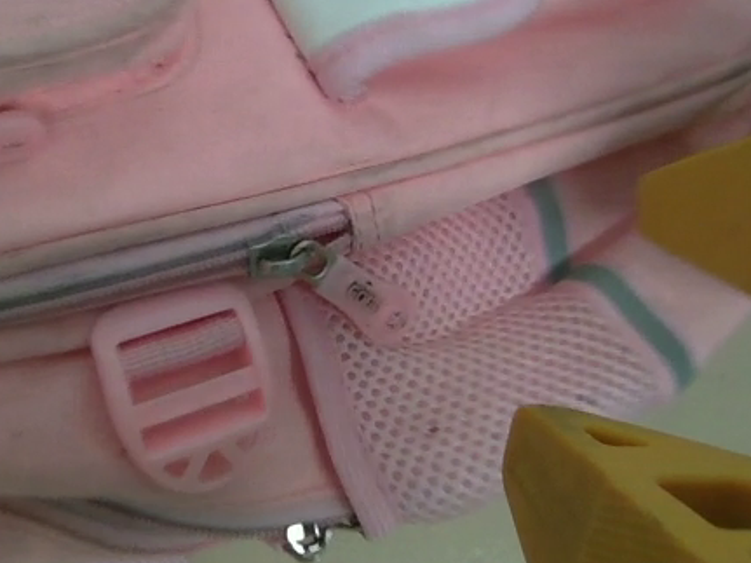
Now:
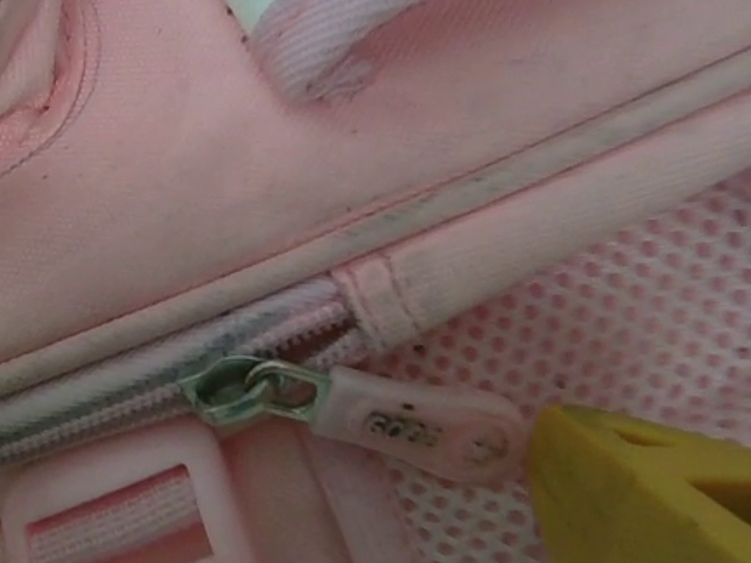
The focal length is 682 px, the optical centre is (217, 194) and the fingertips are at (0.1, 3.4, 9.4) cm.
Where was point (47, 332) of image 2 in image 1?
[164, 207]
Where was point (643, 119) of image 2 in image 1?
[494, 146]
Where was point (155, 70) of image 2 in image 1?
[242, 61]
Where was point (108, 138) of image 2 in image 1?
[208, 93]
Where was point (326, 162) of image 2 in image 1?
[342, 135]
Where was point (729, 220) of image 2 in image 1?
[507, 216]
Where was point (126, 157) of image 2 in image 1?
[223, 110]
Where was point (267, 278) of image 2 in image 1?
[304, 195]
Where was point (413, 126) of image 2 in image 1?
[387, 125]
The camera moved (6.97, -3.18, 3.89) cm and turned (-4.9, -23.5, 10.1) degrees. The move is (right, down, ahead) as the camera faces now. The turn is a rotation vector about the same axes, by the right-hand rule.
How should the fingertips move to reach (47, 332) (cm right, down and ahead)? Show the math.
In image 1: (164, 207)
Lens distortion: small
Without the rotation = (164, 207) rotated by (4.9, 23.5, -10.1) degrees = (449, 131)
Disparity in x = 449 - 47 = 402 px
Pixels from centre = 449 - 217 = 232 px
Depth = (focal length * move right - pixels from centre * move ahead) / disparity = (682 * 6.97 - 232 * 3.89) / 402 = (4753.54 - 902.48) / 402 = 3851.06 / 402 = 9.6 cm
Right of the camera = (x - centre x) * depth / focal length = (47 - 217) * 9.6 / 682 = -2.4 cm
Down from the camera = (y - centre y) * depth / focal length = (332 - 194) * 9.6 / 682 = 1.9 cm
Offset = (right, down, depth) - fingertips = (-2.4, 1.9, 9.6) - (0.1, 3.4, 9.4) = (-2.5, -1.5, 0.2) cm
Between the fingers? maybe
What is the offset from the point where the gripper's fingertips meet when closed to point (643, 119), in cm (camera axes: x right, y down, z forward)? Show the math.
In image 1: (494, 146)
Lens distortion: small
Without the rotation = (494, 146) rotated by (4.9, 23.5, -10.1) degrees = (895, -34)
Disparity in x = 895 - 643 = 252 px
Pixels from centre = 895 - 217 = 678 px
Depth = (focal length * move right - pixels from centre * move ahead) / disparity = (682 * 6.97 - 678 * 3.89) / 252 = (4753.54 - 2637.42) / 252 = 2116.12 / 252 = 8.4 cm
Right of the camera = (x - centre x) * depth / focal length = (643 - 217) * 8.4 / 682 = 5.2 cm
Down from the camera = (y - centre y) * depth / focal length = (119 - 194) * 8.4 / 682 = -0.9 cm
Offset = (right, down, depth) - fingertips = (5.2, -0.9, 8.4) - (0.1, 3.4, 9.4) = (5.1, -4.3, -1.0) cm
Between the fingers? no
